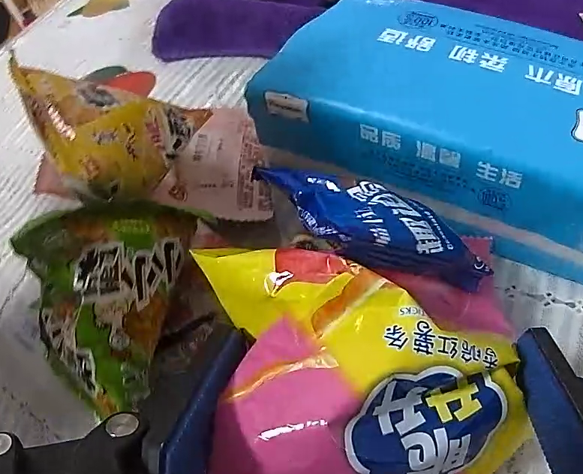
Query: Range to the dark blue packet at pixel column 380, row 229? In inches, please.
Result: 4.6 inches
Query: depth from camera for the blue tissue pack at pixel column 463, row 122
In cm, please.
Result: 13.4 centimetres
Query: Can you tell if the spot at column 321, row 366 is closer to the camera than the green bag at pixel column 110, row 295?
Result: Yes
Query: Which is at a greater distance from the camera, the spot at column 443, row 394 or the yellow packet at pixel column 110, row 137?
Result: The yellow packet at pixel column 110, row 137
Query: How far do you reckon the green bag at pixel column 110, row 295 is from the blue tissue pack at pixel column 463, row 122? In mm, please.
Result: 117 millimetres
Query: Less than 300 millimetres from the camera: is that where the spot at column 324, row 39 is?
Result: Yes
